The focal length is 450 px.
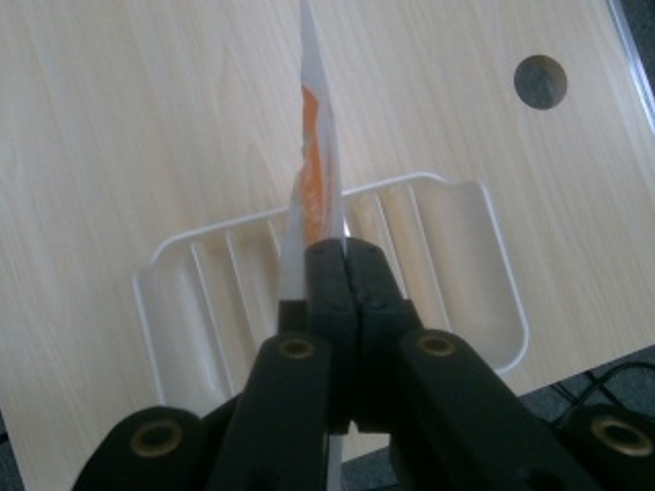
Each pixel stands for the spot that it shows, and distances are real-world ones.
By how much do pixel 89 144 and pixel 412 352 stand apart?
14.30 inches

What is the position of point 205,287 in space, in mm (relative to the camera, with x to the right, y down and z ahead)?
(-100, 34, 358)

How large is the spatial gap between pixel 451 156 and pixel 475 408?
354mm

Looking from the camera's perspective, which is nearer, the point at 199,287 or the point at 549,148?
the point at 199,287

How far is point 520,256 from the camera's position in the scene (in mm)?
394

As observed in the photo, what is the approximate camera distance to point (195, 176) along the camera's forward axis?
0.36 meters

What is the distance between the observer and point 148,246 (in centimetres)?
35.5

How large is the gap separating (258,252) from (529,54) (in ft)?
0.96

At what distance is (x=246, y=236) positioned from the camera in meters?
0.36

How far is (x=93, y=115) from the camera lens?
1.158ft

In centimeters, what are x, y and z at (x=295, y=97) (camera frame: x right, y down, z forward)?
(-2.7, -12.5, 37.4)

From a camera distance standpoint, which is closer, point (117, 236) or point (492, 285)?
point (117, 236)

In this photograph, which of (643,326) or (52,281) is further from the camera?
(643,326)

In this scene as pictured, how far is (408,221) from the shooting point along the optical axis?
38.1 cm

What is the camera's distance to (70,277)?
0.35 metres

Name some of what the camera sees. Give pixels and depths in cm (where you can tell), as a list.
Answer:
- pouch (312, 166)
- tray (467, 246): 38.8 cm

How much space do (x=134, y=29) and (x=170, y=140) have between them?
98mm

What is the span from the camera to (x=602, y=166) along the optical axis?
407 mm
